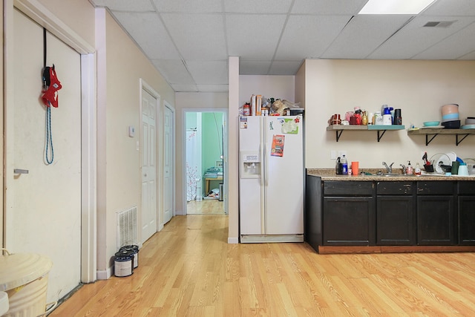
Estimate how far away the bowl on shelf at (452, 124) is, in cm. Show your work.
Edges: (441, 124), (460, 124)
Real size ≈ 24.6 cm
Size in the image = 460 - 441 = 19 px
Focal length ≈ 270 px
Distance = focal length * real size / size in the image = 270 * 24.6 / 19 = 349.6 cm
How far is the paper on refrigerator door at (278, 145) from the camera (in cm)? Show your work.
Edges: (278, 134), (276, 156)
Real size ≈ 28.3 cm
Size in the image = sqrt((278 - 276)^2 + (156 - 134)^2) = 22 px
Distance = focal length * real size / size in the image = 270 * 28.3 / 22 = 347.3 cm
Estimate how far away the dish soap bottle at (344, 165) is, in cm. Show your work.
Edges: (343, 154), (345, 175)
Real size ≈ 26.4 cm
Size in the image = sqrt((345 - 343)^2 + (175 - 154)^2) = 21 px
Distance = focal length * real size / size in the image = 270 * 26.4 / 21 = 339.4 cm
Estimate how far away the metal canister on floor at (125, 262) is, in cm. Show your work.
Edges: (123, 251), (123, 277)
Real size ≈ 23.9 cm
Size in the image = 277 - 251 = 26 px
Distance = focal length * real size / size in the image = 270 * 23.9 / 26 = 248.2 cm
